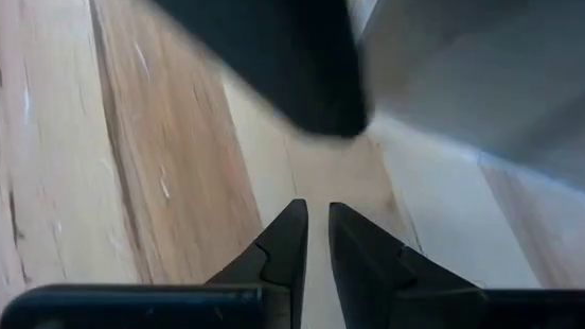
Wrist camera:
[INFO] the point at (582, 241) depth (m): 0.15
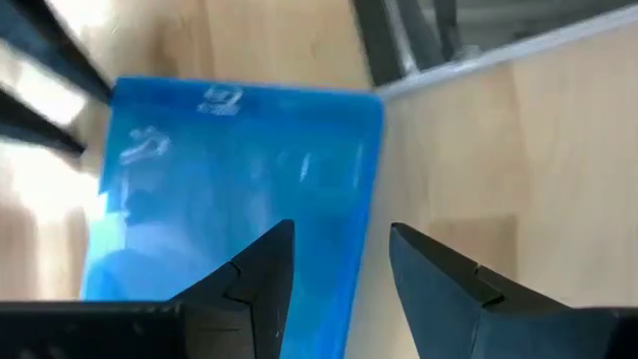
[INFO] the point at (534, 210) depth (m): 0.12
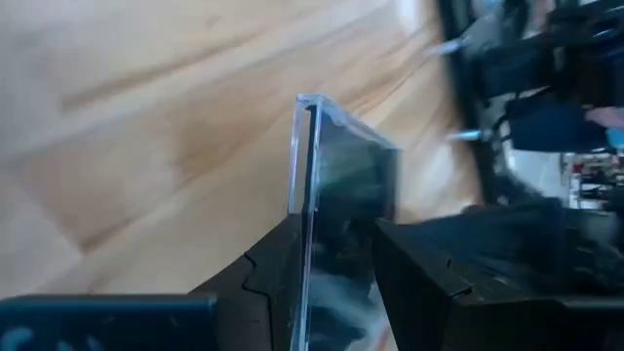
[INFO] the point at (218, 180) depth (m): 0.15
